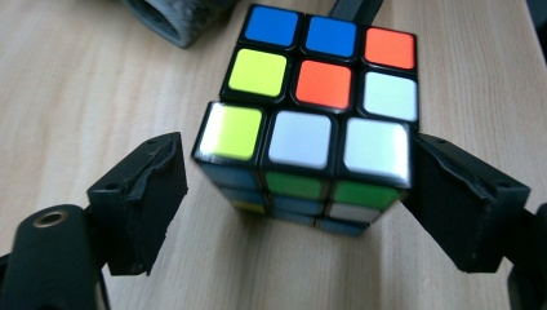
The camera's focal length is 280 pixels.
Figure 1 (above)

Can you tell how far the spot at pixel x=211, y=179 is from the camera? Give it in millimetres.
around 80 millimetres
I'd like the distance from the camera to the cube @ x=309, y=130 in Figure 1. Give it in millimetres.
around 69 millimetres
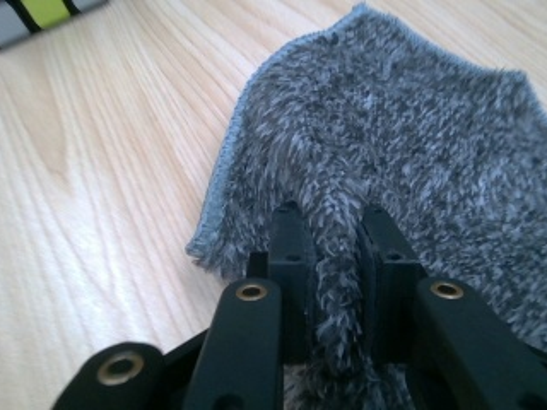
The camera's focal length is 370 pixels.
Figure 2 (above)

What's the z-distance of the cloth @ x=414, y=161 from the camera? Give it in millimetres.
around 131 millimetres
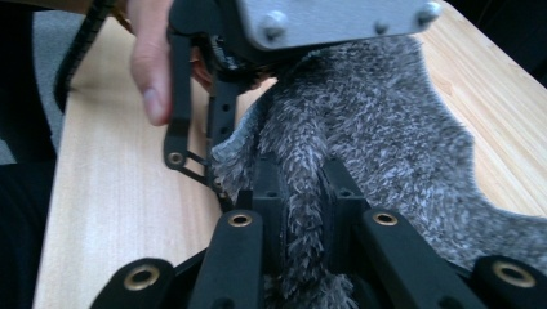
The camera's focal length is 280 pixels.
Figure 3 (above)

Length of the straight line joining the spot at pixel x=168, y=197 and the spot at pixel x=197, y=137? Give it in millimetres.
around 54 millimetres
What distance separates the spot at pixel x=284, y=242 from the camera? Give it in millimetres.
around 79 millimetres
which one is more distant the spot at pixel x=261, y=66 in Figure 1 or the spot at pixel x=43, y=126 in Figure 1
the spot at pixel x=43, y=126 in Figure 1
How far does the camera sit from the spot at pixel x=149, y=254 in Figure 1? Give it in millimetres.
around 72 millimetres
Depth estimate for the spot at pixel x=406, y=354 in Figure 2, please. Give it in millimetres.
around 75 millimetres
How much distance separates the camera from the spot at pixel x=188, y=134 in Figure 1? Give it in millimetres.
around 140 millimetres
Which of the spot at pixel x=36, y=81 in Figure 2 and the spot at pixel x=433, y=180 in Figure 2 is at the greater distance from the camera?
the spot at pixel x=36, y=81 in Figure 2
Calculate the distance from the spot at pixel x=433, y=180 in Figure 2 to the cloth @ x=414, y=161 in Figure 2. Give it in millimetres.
around 10 millimetres
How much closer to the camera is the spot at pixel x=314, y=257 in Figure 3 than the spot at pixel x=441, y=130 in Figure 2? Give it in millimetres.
58 millimetres
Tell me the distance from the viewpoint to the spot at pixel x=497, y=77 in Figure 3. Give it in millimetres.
around 394 millimetres
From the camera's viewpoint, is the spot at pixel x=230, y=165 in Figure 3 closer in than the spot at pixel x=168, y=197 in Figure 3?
yes
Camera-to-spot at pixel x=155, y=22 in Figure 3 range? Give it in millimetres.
around 122 millimetres
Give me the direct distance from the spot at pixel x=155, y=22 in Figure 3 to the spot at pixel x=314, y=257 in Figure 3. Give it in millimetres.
around 116 millimetres
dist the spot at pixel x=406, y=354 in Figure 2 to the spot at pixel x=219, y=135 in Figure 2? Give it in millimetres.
around 103 millimetres
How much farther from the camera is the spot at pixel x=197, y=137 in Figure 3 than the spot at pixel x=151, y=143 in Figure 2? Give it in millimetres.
82 millimetres
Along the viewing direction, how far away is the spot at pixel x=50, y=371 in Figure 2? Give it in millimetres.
around 108 millimetres
